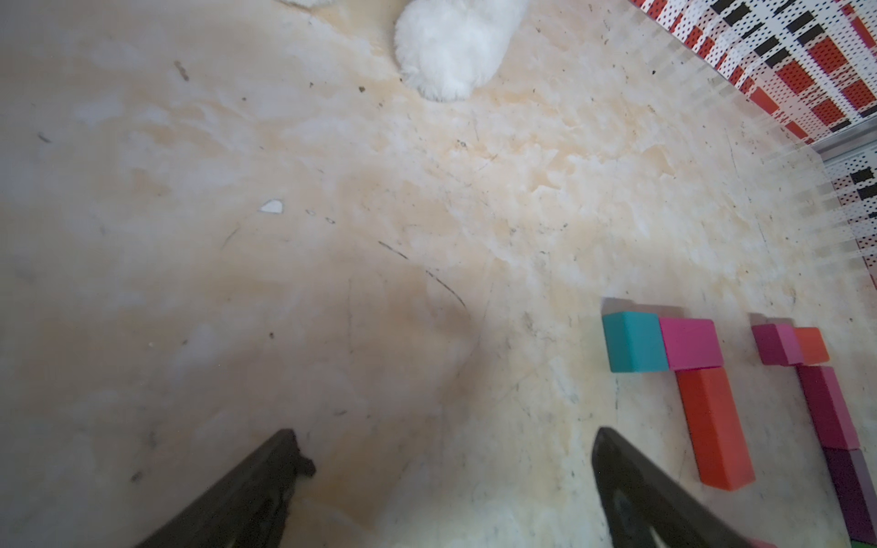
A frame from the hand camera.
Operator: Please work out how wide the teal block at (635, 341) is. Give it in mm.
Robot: 32 millimetres
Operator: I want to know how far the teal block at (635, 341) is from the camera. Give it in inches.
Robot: 6.5 inches
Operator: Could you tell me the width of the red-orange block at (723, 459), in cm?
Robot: 3.2 centimetres
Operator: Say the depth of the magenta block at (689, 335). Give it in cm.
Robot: 18.8 centimetres
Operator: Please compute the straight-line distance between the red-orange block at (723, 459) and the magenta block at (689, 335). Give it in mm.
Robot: 64 millimetres
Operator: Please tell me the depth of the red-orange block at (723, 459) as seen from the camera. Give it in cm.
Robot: 17.2 centimetres
